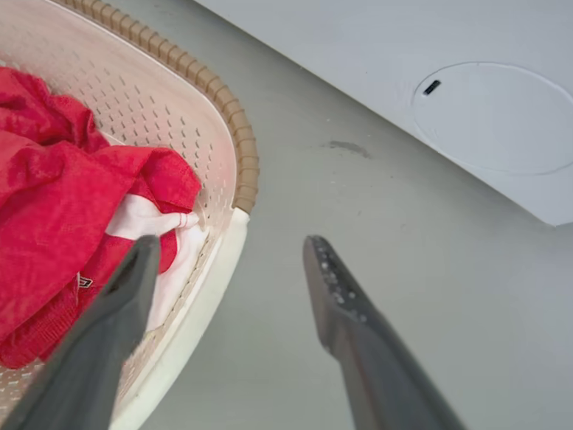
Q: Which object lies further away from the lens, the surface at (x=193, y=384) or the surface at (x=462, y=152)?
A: the surface at (x=462, y=152)
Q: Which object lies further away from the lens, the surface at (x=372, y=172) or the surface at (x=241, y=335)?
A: the surface at (x=372, y=172)
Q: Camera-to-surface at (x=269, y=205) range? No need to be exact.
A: 36 centimetres
